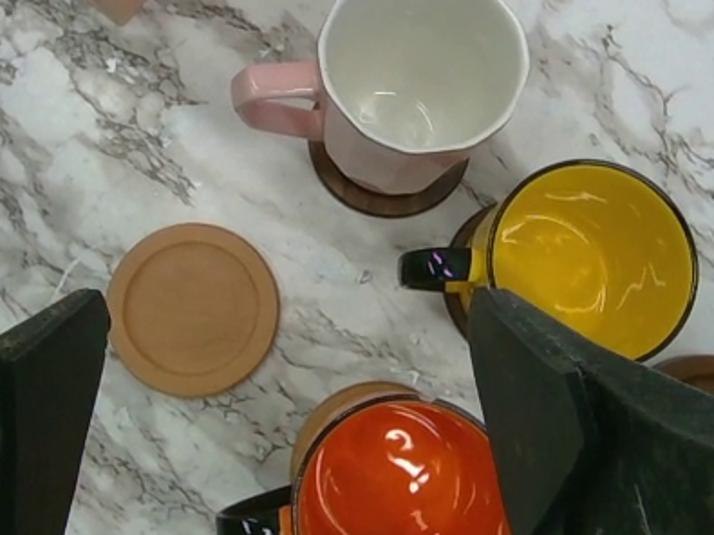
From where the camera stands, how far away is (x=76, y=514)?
1.180 feet

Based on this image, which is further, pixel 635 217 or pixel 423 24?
pixel 635 217

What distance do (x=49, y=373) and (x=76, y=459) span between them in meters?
0.024

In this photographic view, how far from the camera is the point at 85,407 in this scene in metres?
0.135

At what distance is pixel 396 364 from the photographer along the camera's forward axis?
0.382 m

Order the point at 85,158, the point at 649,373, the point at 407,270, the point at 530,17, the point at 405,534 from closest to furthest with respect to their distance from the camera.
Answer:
1. the point at 649,373
2. the point at 407,270
3. the point at 405,534
4. the point at 85,158
5. the point at 530,17

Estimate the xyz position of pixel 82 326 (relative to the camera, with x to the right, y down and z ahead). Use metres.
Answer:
(-0.051, 0.011, 0.130)

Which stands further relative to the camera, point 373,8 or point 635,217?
point 635,217

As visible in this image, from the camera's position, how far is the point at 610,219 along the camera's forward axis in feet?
1.136

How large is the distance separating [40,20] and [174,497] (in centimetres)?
27.2

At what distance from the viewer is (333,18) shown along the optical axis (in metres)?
0.275

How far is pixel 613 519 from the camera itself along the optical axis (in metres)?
0.084

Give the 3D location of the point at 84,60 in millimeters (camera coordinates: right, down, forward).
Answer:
(-154, -116, 385)

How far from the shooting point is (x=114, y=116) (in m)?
0.383

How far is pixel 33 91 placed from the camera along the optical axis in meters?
0.381

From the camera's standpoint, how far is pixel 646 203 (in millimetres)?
313

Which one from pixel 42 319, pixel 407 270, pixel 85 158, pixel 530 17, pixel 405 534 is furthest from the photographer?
pixel 530 17

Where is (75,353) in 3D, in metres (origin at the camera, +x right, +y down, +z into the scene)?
(-0.051, 0.015, 0.127)

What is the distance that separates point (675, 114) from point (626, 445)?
1.249ft

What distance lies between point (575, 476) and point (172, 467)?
307mm

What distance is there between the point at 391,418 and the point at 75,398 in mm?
238

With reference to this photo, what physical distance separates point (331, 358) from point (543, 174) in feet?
0.485

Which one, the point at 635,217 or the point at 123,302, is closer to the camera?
the point at 635,217
